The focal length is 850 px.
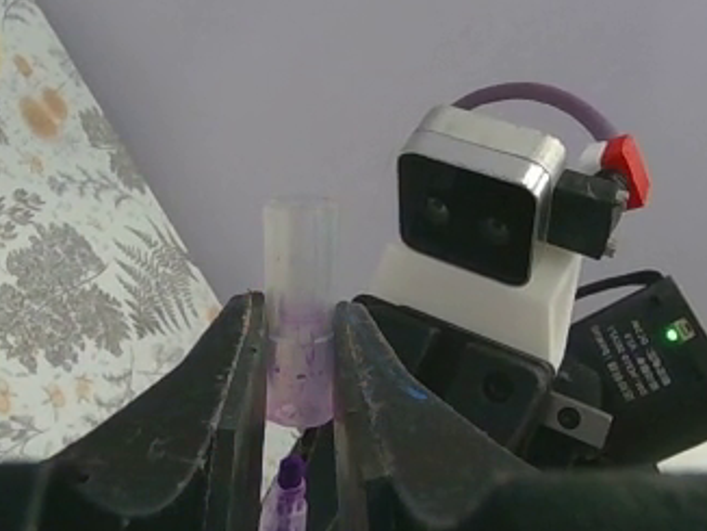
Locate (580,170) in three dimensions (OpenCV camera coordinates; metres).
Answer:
(0.063, -0.027, 0.239)

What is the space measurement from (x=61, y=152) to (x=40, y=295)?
15.8 centimetres

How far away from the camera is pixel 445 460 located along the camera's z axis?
0.08m

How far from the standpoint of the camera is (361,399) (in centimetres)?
9.7

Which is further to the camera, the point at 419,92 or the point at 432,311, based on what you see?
the point at 419,92

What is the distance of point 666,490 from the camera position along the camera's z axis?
0.04m

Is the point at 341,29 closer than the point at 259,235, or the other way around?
the point at 341,29

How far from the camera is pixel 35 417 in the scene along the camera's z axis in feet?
1.58

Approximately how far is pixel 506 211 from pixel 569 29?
53.9 centimetres

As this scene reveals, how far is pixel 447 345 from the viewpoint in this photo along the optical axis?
0.23m

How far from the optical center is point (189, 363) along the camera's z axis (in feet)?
0.36

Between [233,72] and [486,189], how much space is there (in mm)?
587

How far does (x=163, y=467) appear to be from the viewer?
0.08 meters

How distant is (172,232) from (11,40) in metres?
0.21

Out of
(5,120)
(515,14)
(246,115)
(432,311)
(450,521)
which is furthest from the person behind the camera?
(246,115)

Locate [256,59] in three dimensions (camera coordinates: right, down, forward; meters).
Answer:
(-0.089, -0.189, 0.768)

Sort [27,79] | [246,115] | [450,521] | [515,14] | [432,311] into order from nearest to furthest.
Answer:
[450,521] < [432,311] < [27,79] < [515,14] < [246,115]

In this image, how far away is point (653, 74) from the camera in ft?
2.33

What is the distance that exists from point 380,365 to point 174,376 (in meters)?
0.03

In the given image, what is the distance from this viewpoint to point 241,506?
0.293 ft

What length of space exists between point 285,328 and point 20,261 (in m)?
0.45

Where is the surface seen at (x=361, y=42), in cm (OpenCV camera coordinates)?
(0.6, -19.9, 74.9)

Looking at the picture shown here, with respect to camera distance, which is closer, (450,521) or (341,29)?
(450,521)
